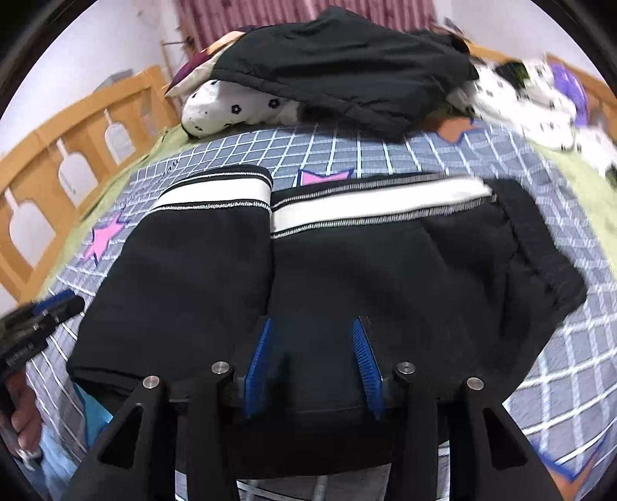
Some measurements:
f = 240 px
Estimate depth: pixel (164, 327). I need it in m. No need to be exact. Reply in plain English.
The camera is separated from pixel (164, 327) by 0.16m.

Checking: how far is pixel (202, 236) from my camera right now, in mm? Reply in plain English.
The distance between the lens and pixel (202, 236) is 207mm.

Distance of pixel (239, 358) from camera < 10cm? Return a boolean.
true

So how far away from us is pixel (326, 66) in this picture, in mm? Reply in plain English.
Along the camera's viewing axis, pixel (326, 66) is 324mm out.

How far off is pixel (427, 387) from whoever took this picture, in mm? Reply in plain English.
From the lens, pixel (427, 387) is about 64mm away.

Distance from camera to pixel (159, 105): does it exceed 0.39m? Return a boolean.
true

